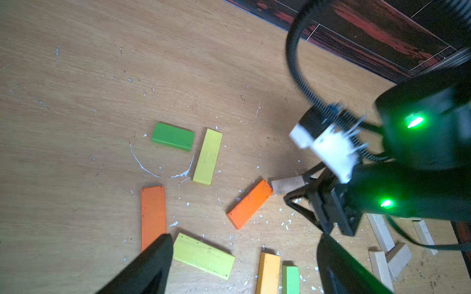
To aim the arm at the yellow-green block @ column 203, row 255, jog it 5.2 centimetres left and 14.0 centimetres down.
For alignment with the yellow block @ column 208, row 156, the direction of travel is left.
Taken left-right from the claw, the green block @ column 173, row 136 is located 10.8 centimetres left.
Along the tool axis, the yellow block @ column 208, row 156 sits beyond the tool tip by 17.9 centimetres.
Looking down the gripper's axis, the fingertips are behind the yellow-green block @ column 203, row 255 by 7.9 centimetres.
Along the tool axis, the green block @ column 173, row 136 sits beyond the tool tip by 18.3 centimetres.
